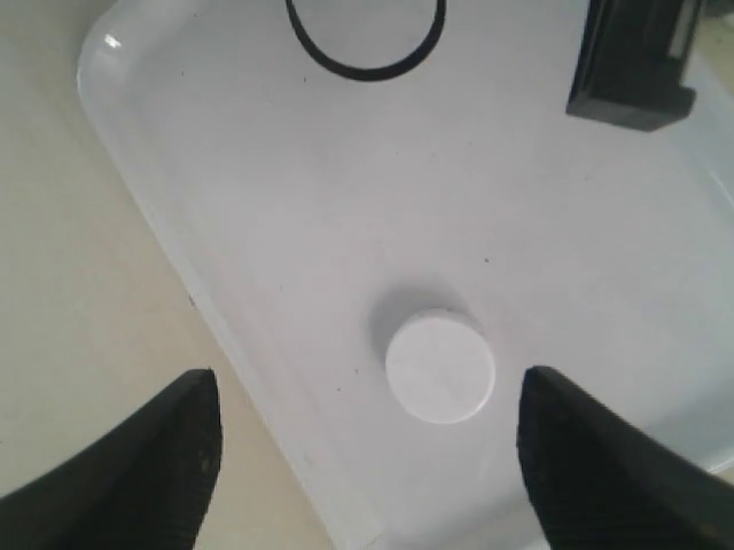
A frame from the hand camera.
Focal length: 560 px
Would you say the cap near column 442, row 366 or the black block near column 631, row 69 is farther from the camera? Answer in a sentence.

In terms of distance to the camera, between the cap near column 442, row 366 and the black block near column 631, row 69 the larger belongs to the cap.

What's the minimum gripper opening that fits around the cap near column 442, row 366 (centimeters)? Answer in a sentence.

The cap near column 442, row 366 has a width of 4.1 centimeters.

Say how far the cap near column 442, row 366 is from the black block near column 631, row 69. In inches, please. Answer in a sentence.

Taking depth into account, the cap near column 442, row 366 and the black block near column 631, row 69 are 5.3 inches apart.

